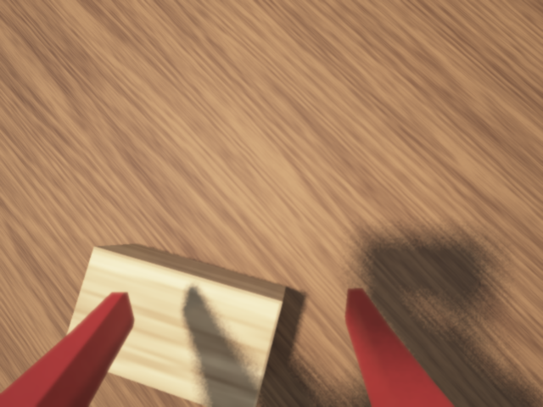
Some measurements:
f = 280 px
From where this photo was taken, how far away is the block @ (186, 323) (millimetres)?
About 104 millimetres
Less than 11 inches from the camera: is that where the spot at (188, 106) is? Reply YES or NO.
YES
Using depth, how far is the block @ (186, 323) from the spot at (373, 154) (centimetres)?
About 10.8 centimetres
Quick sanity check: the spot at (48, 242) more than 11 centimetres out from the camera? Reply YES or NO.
YES
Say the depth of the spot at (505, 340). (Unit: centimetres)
About 12.1 centimetres
